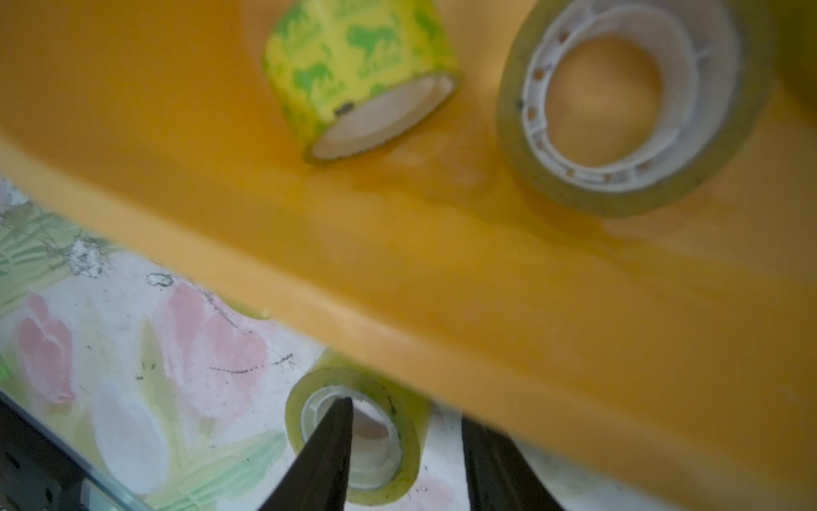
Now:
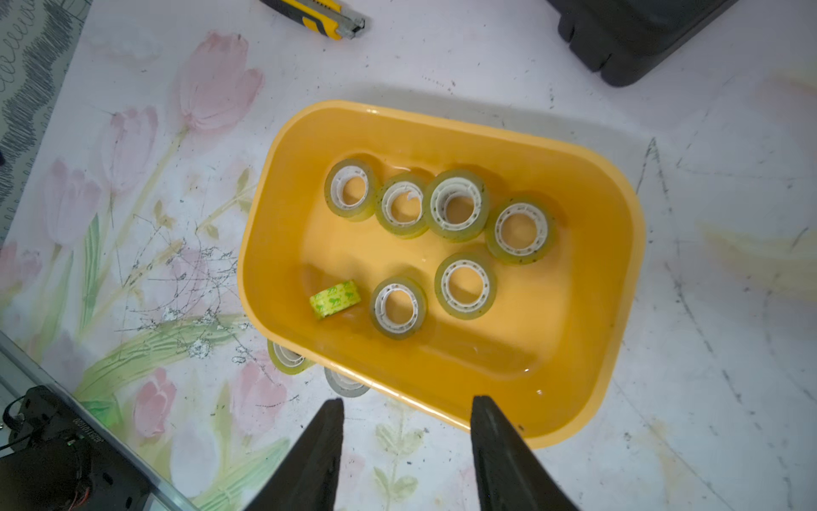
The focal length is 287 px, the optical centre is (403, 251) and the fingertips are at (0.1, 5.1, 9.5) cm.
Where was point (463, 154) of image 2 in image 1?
out of view
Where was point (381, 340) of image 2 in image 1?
[531, 223]
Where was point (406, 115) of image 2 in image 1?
out of view
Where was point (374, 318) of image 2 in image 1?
[514, 141]
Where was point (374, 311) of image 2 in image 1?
[519, 114]
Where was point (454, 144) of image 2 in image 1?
out of view
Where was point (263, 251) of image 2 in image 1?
out of view
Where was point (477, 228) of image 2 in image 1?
out of view
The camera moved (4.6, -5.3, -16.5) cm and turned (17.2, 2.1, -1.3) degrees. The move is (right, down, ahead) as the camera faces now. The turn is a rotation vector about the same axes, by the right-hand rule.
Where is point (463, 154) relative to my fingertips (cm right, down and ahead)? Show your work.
In image 1: out of view, so can't triangulate
Depth ~ 21.1 cm
Right of the camera ~ 4.4 cm
Down from the camera ~ -6.7 cm
From the fingertips = (right, down, depth) - fingertips = (4.4, -6.7, 21.1) - (0.1, 5.1, 9.5) = (4.3, -11.8, 11.6) cm
Between the fingers? no
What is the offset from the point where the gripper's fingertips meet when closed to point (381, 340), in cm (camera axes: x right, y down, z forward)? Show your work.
In image 1: (531, 223)
Lens distortion: small
Without the rotation = (531, 223) rotated by (-17.2, -2.1, 1.3) degrees = (520, 313)
Parallax in x = 520 - 381 = 139 px
Pixels from centre = 520 - 403 = 117 px
Depth = (focal length * move right - pixels from centre * move ahead) / parallax = (287 * 4.6 - 117 * (-16.5)) / 139 = (1320.2 - (-1930.5)) / 139 = 3250.7 / 139 = 23.4 cm
Right of the camera ~ -1.8 cm
Down from the camera ~ 6.7 cm
From the fingertips = (right, down, depth) - fingertips = (-1.8, 6.7, 23.4) - (0.1, 5.1, 9.5) = (-1.9, 1.6, 13.9) cm
Between the fingers? no
